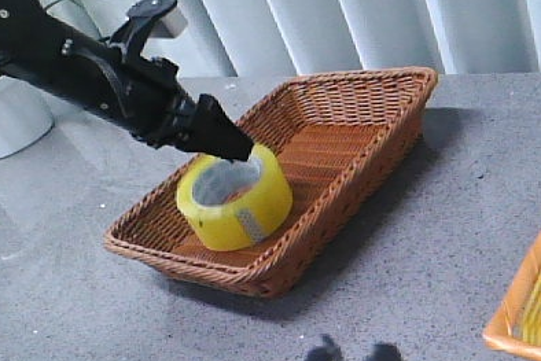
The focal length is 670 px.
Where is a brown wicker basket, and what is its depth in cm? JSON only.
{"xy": [339, 129], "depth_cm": 82.0}
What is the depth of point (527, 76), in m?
0.782
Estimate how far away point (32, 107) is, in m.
1.225
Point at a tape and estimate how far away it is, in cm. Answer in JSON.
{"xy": [235, 203], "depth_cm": 64.1}
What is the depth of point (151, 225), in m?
0.720
